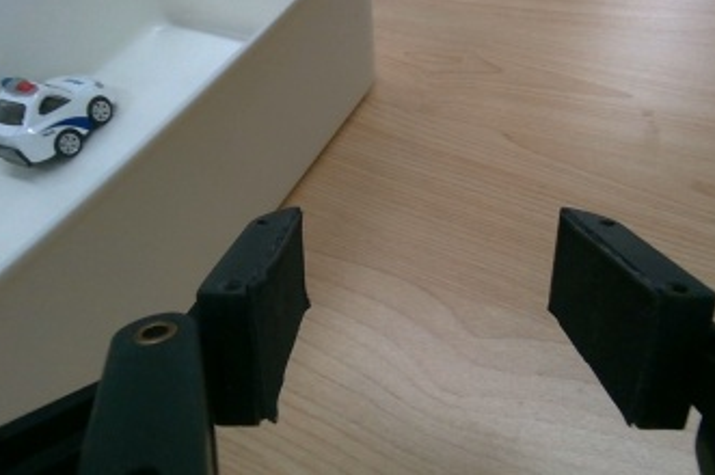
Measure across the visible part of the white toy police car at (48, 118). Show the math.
True size ≈ 4.1 cm
Edge pixels: (47, 83), (50, 157)
Size in the image = √((50 − 47)² + (157 − 83)²) = 74 px
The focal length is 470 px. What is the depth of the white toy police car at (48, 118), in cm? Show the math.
Distance from the camera = focal length × true size ÷ size in the image = 470 × 4.1 ÷ 74 = 26.0 cm
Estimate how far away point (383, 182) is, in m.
0.236
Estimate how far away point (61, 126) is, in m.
0.256
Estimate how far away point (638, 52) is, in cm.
27.5
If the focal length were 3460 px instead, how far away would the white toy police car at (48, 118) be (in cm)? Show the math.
Distance from the camera = focal length × true size ÷ size in the image = 3460 × 4.1 ÷ 74 = 191.7 cm
